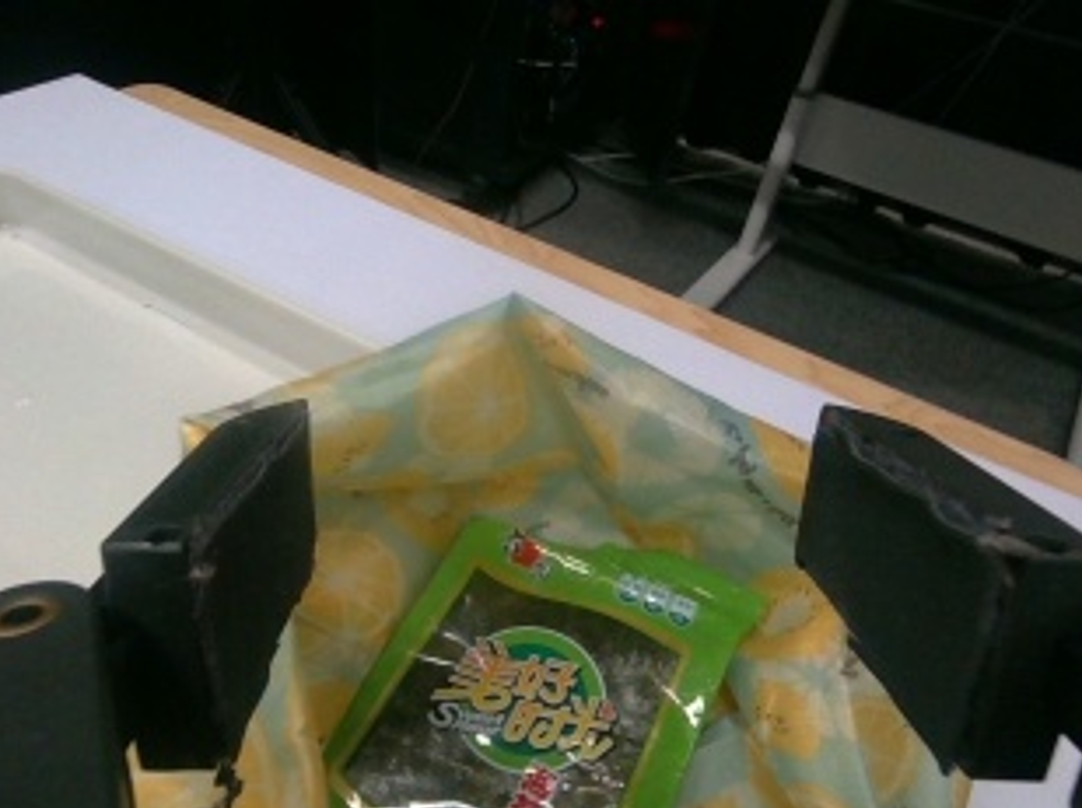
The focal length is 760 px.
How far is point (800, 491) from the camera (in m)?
0.243
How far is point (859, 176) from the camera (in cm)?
165.0
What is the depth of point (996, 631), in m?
0.066
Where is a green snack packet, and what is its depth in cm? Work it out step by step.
Location: (516, 732)
Edges: (389, 641), (680, 771)
Size in the image = √((680 - 389)² + (771 - 641)²) = 319 px
Actual size ≈ 10.3 cm
Distance = focal length · actual size / size in the image = 760 · 10.3 / 319 = 24.5 cm
